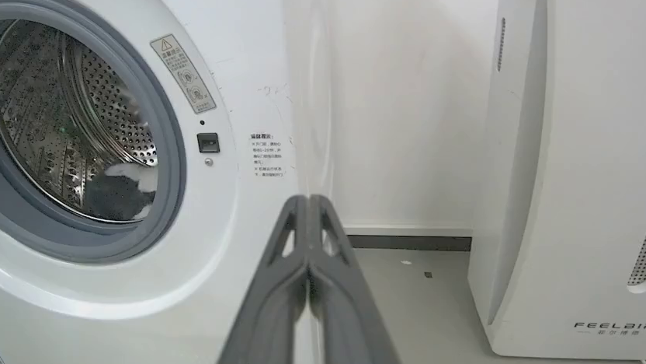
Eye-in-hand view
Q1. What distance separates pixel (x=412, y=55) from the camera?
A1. 82.6 cm

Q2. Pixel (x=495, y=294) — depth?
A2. 68.4 cm

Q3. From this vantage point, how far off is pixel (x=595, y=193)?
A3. 53.0 cm

